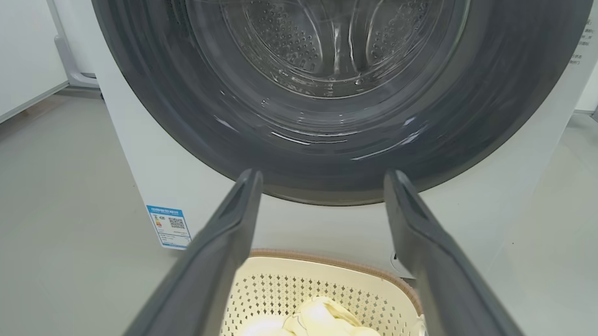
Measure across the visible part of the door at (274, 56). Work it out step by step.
Actual size ≈ 45.5 cm
Endpoints: (113, 56), (571, 56)
Apparent size = 571 - 113 = 458 px
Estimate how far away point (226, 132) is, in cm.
39.7
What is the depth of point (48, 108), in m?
1.106
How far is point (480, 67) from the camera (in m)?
0.318
